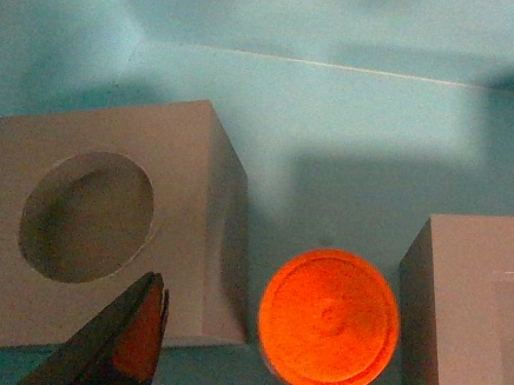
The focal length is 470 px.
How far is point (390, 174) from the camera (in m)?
0.26
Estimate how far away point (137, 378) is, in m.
0.09
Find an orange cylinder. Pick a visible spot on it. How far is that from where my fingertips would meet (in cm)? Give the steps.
Where the fingertips would meet: at (338, 275), depth: about 10.0 cm
Orange cylinder: at (330, 320), depth: about 15.9 cm
Forward = object depth - fingertip depth = 15.9 - 10.0 = 5.9 cm
Right of the fingertips: about 0.2 cm
Down from the fingertips: about 2.8 cm
Straight-line distance = sqrt(forward^2 + right^2 + down^2) = sqrt(5.9^2 + 0.2^2 + 2.8^2) = 6.5 cm
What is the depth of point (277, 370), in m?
0.15
